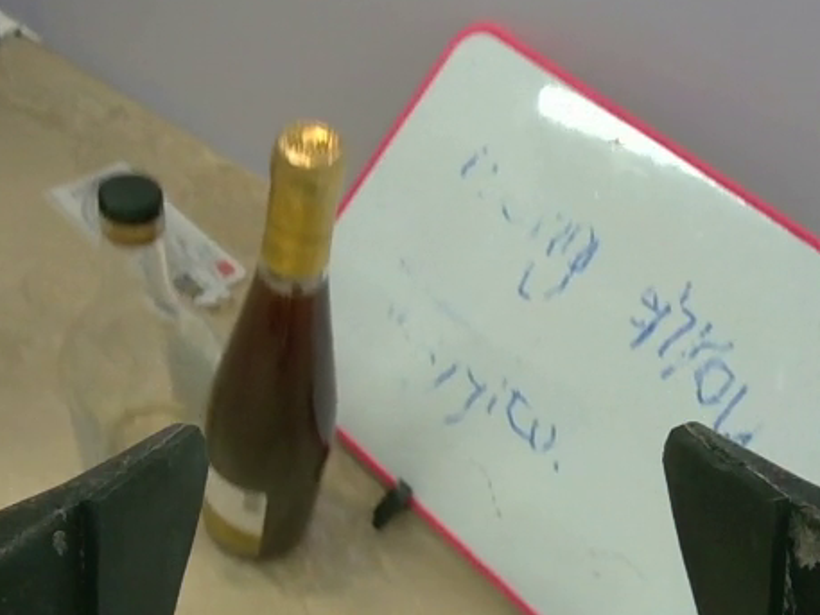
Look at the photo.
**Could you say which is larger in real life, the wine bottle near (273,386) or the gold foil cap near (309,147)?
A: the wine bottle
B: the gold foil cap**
A

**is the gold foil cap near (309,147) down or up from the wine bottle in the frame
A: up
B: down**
A

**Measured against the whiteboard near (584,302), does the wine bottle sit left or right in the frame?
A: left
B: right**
A

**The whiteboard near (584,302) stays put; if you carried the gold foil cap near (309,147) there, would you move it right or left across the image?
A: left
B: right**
B

